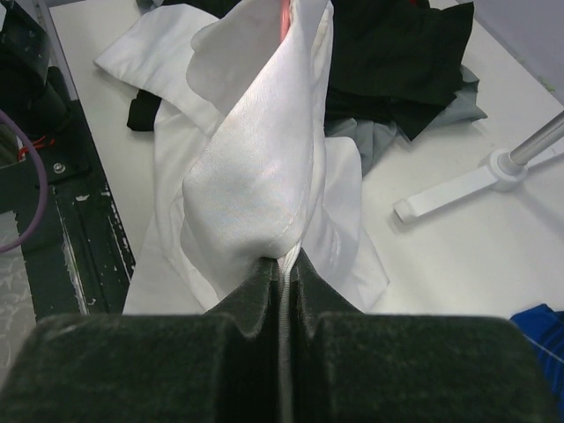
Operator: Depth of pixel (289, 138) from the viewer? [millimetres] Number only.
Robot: 116
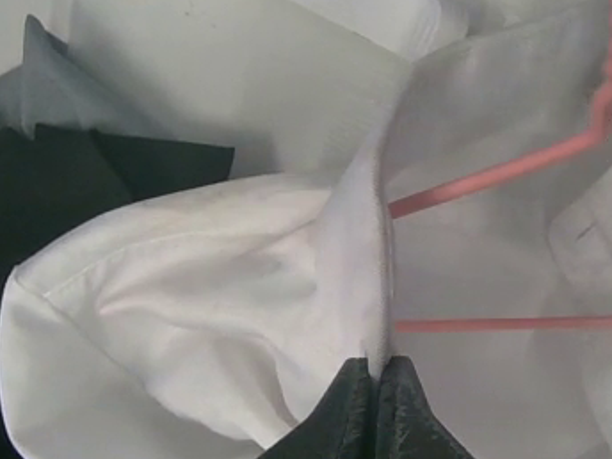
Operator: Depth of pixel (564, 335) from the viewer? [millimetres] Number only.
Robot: 242
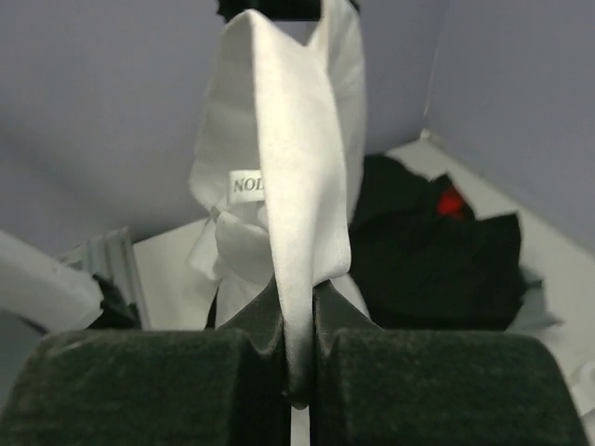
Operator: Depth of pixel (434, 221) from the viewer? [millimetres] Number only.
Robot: 559
